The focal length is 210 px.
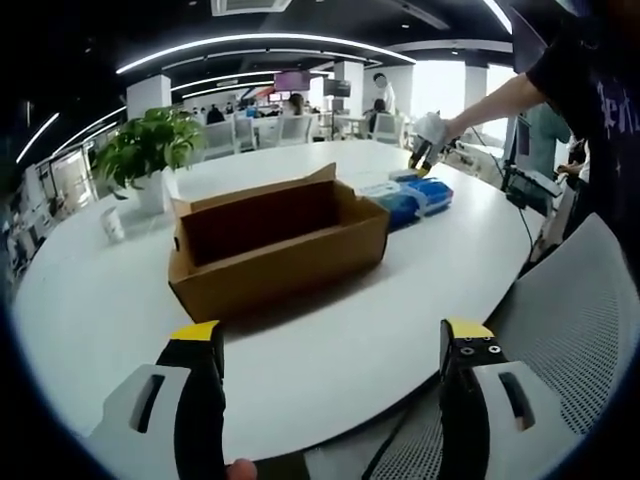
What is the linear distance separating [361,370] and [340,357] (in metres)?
0.028

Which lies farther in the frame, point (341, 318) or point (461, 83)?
point (461, 83)

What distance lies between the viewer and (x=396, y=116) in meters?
2.786

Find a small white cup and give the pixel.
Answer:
(113,227)

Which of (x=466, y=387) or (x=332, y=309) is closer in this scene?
(x=466, y=387)

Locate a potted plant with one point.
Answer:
(148,152)

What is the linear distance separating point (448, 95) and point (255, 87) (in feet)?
18.349

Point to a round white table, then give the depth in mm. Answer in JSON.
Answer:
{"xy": [341, 341], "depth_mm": 219}

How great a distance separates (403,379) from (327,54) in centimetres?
668.3

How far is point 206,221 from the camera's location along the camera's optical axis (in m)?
0.302

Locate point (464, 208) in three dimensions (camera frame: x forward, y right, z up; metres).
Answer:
(0.502, 0.378, 0.062)

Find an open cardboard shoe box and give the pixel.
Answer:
[278,244]

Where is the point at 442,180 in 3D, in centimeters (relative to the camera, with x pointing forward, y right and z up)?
(68.9, 42.0, 18.6)

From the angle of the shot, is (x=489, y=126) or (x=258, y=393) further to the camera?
(x=489, y=126)

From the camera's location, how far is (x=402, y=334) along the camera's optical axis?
0.223m

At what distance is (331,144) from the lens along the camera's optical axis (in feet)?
3.743

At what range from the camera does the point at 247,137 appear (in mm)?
2786

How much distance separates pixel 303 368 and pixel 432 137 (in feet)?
1.753

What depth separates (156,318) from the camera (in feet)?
0.699

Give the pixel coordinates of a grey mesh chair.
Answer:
(565, 331)

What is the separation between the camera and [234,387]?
161mm

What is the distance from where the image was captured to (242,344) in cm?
20.9
